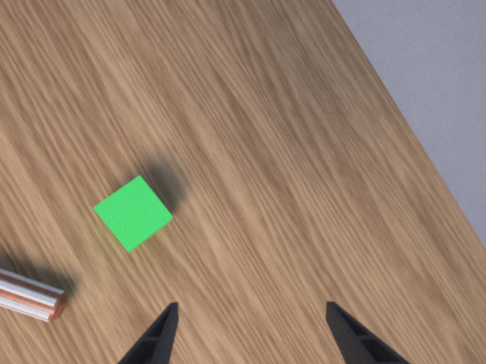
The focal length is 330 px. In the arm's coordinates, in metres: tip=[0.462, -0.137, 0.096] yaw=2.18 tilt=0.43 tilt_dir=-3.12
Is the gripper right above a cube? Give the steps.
Cube: at (133, 213)
Going straight down, the gripper lands at: (197, 282)
Offset right in the image ≈ -0.051 m
Offset up in the image ≈ 0.051 m
Image right, in the arm's axes = (cos(yaw), sin(yaw)) = (cos(2.18), sin(2.18)) = (-0.572, 0.820)
Image up, in the arm's axes = (-sin(yaw), cos(yaw)) = (-0.820, -0.572)
Move = offset right × image right + offset up × image up = -0.051 × (-0.572, 0.820) + 0.051 × (-0.820, -0.572) = (-0.013, -0.071) m
Target = tip + move = (0.462, -0.137) + (-0.013, -0.071) = (0.449, -0.208) m
Length of the move = √((-0.013)² + (-0.071)²) = 0.072 m
Lined up (within 0.02 m)? 0.072 ≥ 0.02, so no
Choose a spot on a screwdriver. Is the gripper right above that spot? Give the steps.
Screwdriver: at (18, 292)
Going straight down, the gripper lands at: (197, 282)
Offset right in the image ≈ -0.122 m
Offset up in the image ≈ -0.002 m
Image right, in the arm's axes = (cos(yaw), sin(yaw)) = (cos(2.18), sin(2.18)) = (-0.572, 0.820)
Image up, in the arm's axes = (-sin(yaw), cos(yaw)) = (-0.820, -0.572)
Move = offset right × image right + offset up × image up = -0.122 × (-0.572, 0.820) + (-0.002) × (-0.820, -0.572) = (0.071, -0.099) m
Target = tip + move = (0.462, -0.137) + (0.071, -0.099) = (0.533, -0.236) m
Length of the move = √(0.071² + (-0.099)²) = 0.122 m
Lined up (within 0.02 m)? 0.122 ≥ 0.02, so no
